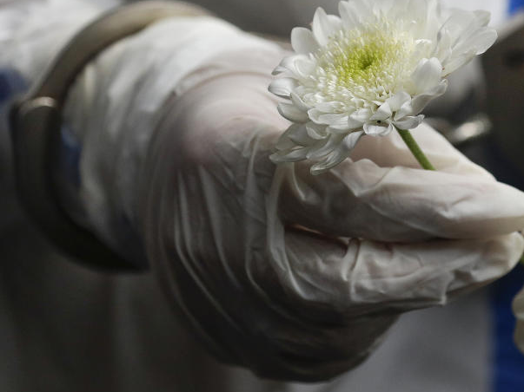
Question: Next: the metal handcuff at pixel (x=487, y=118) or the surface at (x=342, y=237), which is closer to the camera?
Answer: the surface at (x=342, y=237)

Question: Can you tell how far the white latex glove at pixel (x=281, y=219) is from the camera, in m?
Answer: 0.354 m

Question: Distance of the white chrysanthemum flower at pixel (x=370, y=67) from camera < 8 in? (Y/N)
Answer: N

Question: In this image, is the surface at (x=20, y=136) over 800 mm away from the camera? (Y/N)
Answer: N

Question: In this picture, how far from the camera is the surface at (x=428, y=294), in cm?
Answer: 34.9 cm

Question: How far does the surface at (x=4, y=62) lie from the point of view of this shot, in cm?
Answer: 46.1 cm

